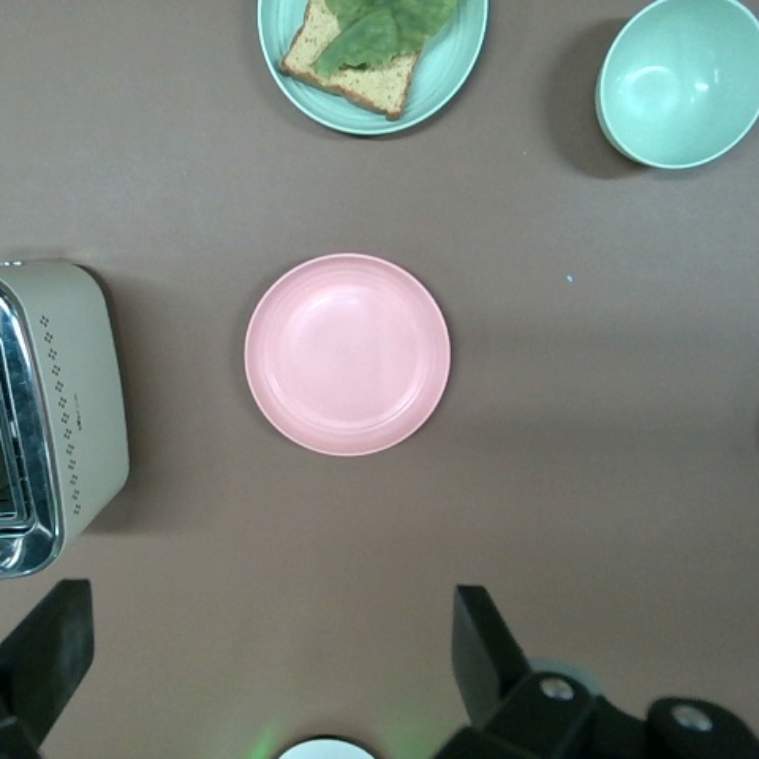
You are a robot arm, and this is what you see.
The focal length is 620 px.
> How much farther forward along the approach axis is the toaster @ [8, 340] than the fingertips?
roughly 0.291 m
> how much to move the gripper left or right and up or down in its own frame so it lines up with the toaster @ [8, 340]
left: 0.214 m, up: 0.070 m
